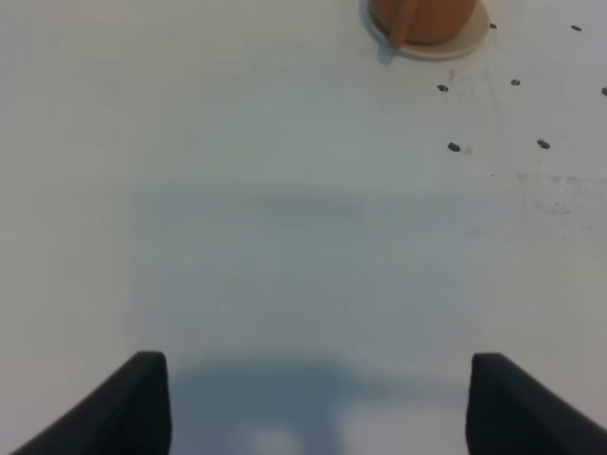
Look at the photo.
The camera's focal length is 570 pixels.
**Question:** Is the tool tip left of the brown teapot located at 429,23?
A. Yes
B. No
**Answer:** A

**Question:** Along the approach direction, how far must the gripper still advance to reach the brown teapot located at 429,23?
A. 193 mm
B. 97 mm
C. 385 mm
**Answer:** C

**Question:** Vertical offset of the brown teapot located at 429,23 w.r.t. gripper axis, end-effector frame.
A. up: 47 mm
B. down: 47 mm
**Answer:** A

